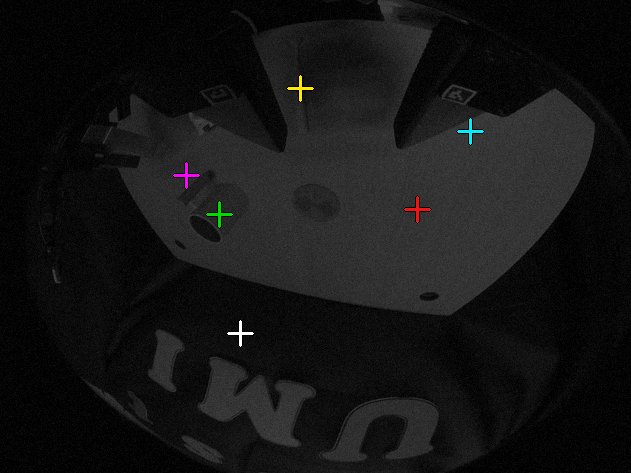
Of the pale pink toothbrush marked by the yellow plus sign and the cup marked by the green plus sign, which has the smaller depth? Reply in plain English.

Of the pale pink toothbrush marked by the yellow plus sign and the cup marked by the green plus sign, the shallower in depth is the pale pink toothbrush.

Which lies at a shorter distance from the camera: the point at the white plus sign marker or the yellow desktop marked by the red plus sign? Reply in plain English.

Looking at the point at the white plus sign marker and the yellow desktop marked by the red plus sign, the camera sits closer to the yellow desktop marked by the red plus sign.

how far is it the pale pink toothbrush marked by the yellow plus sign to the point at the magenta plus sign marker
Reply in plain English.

Measured in 3D, the distance from the pale pink toothbrush marked by the yellow plus sign to the point at the magenta plus sign marker is 30.3 cm.

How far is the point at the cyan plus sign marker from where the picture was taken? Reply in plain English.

Looking through the camera, the point at the cyan plus sign marker is about 17.2 cm away.

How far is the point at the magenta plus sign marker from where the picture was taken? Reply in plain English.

The distance from the camera to the point at the magenta plus sign marker is 35.9 cm.

